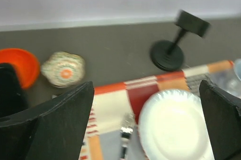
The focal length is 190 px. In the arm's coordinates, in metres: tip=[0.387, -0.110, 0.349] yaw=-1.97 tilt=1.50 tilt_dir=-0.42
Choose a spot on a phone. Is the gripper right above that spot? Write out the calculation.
Phone: at (4, 89)
Spot straight below the gripper: (110, 154)
Error right in the image ≈ -0.178 m
Error up in the image ≈ 0.053 m
Image right, in the arm's axes = (cos(yaw), sin(yaw)) = (cos(-1.97), sin(-1.97)) = (-0.389, -0.921)
Image up, in the arm's axes = (-sin(yaw), cos(yaw)) = (0.921, -0.389)
Move = error right * image right + error up * image up = -0.178 * (-0.389, -0.921) + 0.053 * (0.921, -0.389) = (0.118, 0.143) m
Goal = tip + move = (0.387, -0.110) + (0.118, 0.143) = (0.505, 0.033) m
Distance to move = sqrt(0.118^2 + 0.143^2) = 0.185 m
Lined up (within 0.02 m)? 0.185 >= 0.02, so no
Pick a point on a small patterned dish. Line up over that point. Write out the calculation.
Small patterned dish: at (62, 69)
Spot straight below the gripper: (110, 154)
Error right in the image ≈ -0.140 m
Error up in the image ≈ 0.177 m
Image right, in the arm's axes = (cos(yaw), sin(yaw)) = (cos(-1.97), sin(-1.97)) = (-0.389, -0.921)
Image up, in the arm's axes = (-sin(yaw), cos(yaw)) = (0.921, -0.389)
Move = error right * image right + error up * image up = -0.140 * (-0.389, -0.921) + 0.177 * (0.921, -0.389) = (0.217, 0.060) m
Goal = tip + move = (0.387, -0.110) + (0.217, 0.060) = (0.604, -0.050) m
Distance to move = sqrt(0.217^2 + 0.060^2) = 0.225 m
Lined up already (within 0.02 m)? 0.225 >= 0.02, so no
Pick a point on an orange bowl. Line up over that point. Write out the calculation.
Orange bowl: at (20, 62)
Spot straight below the gripper: (110, 154)
Error right in the image ≈ -0.232 m
Error up in the image ≈ 0.175 m
Image right, in the arm's axes = (cos(yaw), sin(yaw)) = (cos(-1.97), sin(-1.97)) = (-0.389, -0.921)
Image up, in the arm's axes = (-sin(yaw), cos(yaw)) = (0.921, -0.389)
Move = error right * image right + error up * image up = -0.232 * (-0.389, -0.921) + 0.175 * (0.921, -0.389) = (0.251, 0.146) m
Goal = tip + move = (0.387, -0.110) + (0.251, 0.146) = (0.638, 0.036) m
Distance to move = sqrt(0.251^2 + 0.146^2) = 0.290 m
Lined up already (within 0.02 m)? 0.290 >= 0.02, so no
